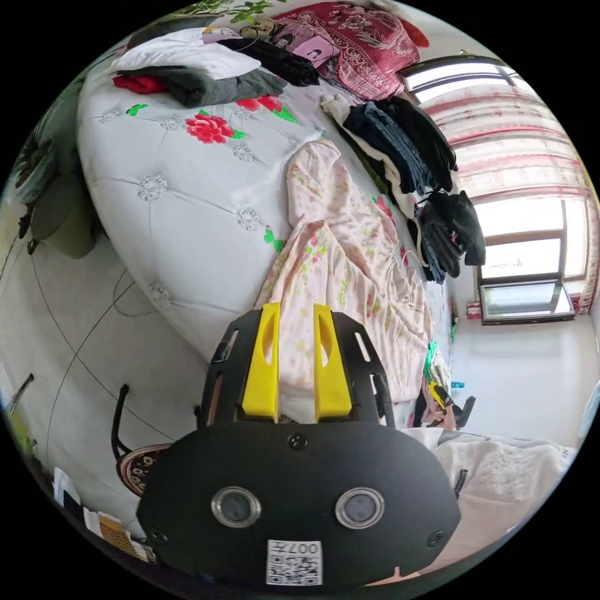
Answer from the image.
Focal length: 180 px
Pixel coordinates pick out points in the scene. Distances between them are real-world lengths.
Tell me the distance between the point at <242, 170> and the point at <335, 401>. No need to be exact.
My estimate is 29 cm.
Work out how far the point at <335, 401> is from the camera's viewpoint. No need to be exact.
The camera is 6 cm from the point at <335, 401>.
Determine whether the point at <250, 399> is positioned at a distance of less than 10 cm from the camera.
Yes.
